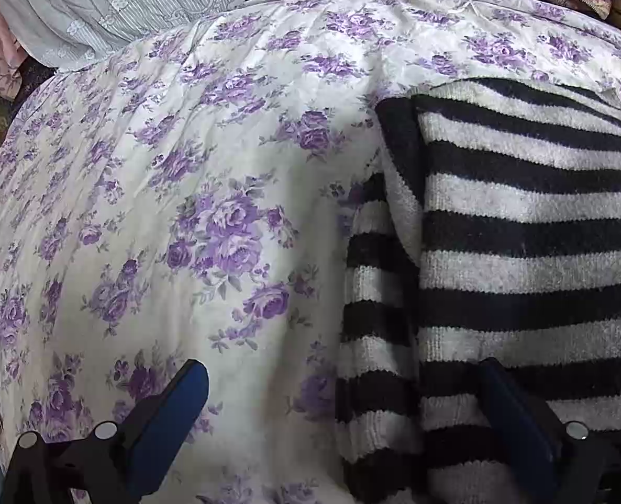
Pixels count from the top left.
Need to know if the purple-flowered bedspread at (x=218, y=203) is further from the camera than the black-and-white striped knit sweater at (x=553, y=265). Yes
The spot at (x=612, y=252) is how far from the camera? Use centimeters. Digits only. 7.9
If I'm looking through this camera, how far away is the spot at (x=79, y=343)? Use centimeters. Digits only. 15.4
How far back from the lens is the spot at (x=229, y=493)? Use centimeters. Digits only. 10.4
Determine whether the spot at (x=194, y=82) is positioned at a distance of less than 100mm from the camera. No
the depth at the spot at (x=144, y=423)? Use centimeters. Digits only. 6.9
